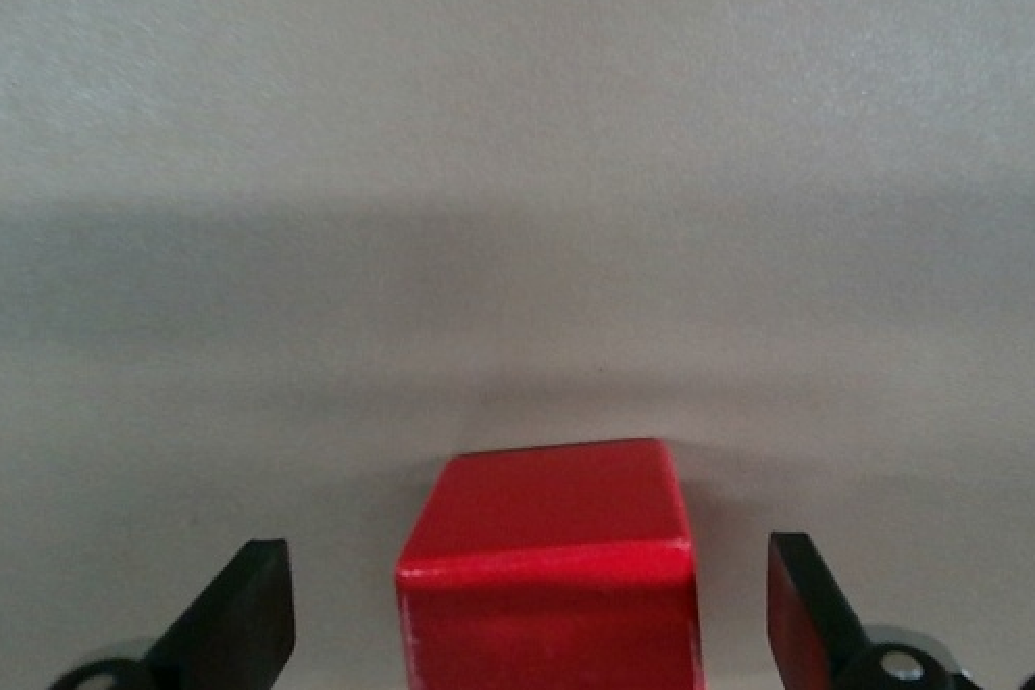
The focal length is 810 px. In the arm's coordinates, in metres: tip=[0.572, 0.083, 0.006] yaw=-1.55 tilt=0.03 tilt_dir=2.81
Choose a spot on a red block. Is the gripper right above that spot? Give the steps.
Red block: at (544, 580)
Going straight down, the gripper lands at: (534, 552)
Error right in the image ≈ 0.004 m
Error up in the image ≈ 0.013 m (as if seen from straight overhead; perspective puts the point's pixel below the landing spot)
Image right, in the arm's axes = (cos(yaw), sin(yaw)) = (cos(-1.55), sin(-1.55)) = (0.021, -1.000)
Image up, in the arm's axes = (-sin(yaw), cos(yaw)) = (1.000, 0.021)
Move = error right × image right + error up × image up = 0.004 × (0.021, -1.000) + 0.013 × (1.000, 0.021) = (0.013, -0.004) m
Goal = tip + move = (0.572, 0.083) + (0.013, -0.004) = (0.585, 0.079) m
Distance to move = √(0.013² + (-0.004)²) = 0.014 m
Lined up (within 0.02 m)? 0.014 < 0.02, so yes
